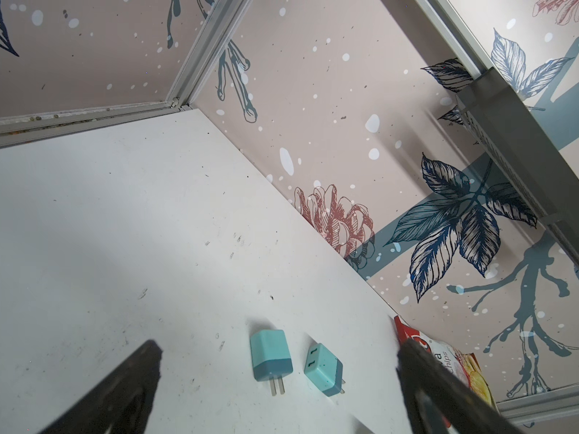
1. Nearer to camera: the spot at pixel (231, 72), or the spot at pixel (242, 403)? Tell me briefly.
The spot at pixel (242, 403) is closer to the camera.
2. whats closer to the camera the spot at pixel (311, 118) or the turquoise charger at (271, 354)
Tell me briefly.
Going with the turquoise charger at (271, 354).
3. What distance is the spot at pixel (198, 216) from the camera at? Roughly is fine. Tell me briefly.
That's 0.35 m.
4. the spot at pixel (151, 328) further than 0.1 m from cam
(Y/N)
Y
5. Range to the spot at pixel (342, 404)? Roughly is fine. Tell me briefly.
Depth: 0.35 m.
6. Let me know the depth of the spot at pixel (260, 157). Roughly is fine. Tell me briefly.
It's 0.60 m away.
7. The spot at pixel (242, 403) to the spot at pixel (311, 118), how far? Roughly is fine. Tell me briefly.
It's about 0.49 m.
